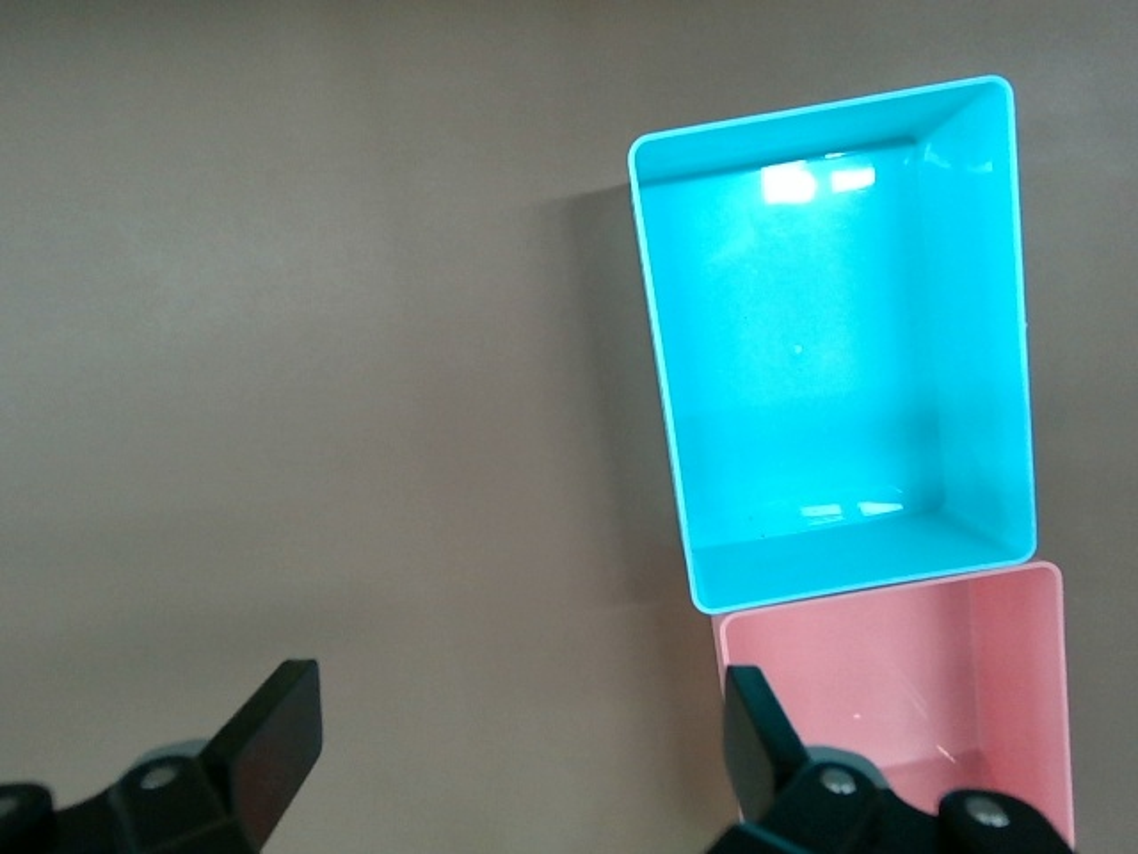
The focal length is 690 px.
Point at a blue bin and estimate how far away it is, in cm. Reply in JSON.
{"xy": [831, 258], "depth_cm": 53.2}
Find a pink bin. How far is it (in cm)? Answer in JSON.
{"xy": [930, 676], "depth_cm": 58.9}
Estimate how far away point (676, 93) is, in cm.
50.9
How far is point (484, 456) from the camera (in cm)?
55.4
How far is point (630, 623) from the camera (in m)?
0.579
